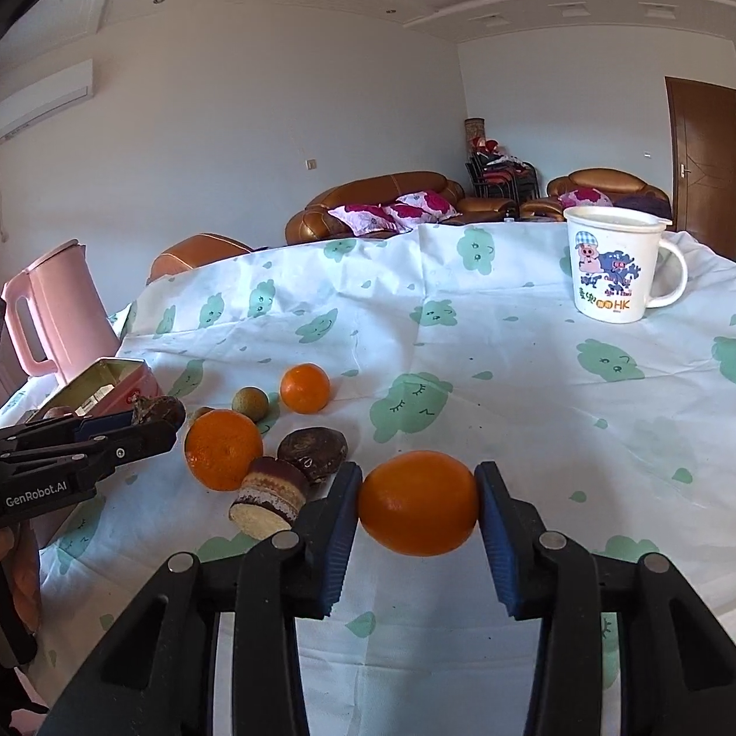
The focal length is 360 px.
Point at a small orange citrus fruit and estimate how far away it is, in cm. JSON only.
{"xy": [305, 384], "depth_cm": 22.6}
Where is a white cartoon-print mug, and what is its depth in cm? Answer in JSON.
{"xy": [613, 244], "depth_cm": 25.0}
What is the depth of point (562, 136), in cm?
323.4
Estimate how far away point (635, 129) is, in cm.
265.1
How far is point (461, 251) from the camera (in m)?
0.398
